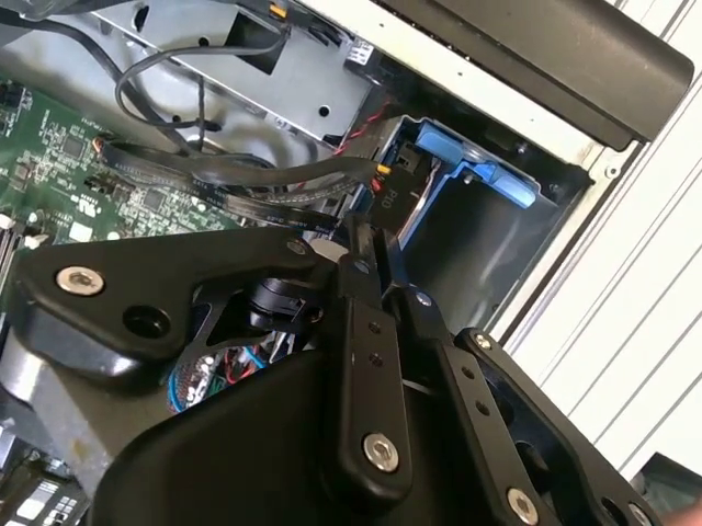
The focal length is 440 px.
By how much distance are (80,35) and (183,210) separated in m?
0.12

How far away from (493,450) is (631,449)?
405 mm

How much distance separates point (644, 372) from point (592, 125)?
30.4 centimetres

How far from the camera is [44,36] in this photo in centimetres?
27.6

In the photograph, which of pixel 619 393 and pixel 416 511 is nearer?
pixel 416 511

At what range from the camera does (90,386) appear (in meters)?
0.07

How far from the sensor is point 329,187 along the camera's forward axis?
16.9cm

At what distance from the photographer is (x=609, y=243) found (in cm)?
32.3

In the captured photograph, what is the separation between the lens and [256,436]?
67mm

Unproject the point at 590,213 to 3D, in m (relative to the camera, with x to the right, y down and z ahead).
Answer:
(0.083, -0.017, 0.149)

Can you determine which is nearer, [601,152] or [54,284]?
[54,284]

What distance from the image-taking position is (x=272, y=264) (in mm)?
103

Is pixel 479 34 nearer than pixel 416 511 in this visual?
No

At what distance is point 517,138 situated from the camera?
0.15 m

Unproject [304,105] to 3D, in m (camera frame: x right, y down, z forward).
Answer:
(-0.021, -0.073, 0.204)

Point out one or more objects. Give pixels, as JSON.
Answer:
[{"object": "dark cable connector", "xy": [385, 193]}]

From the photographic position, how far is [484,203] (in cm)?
23.2

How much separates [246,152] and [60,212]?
0.13 meters
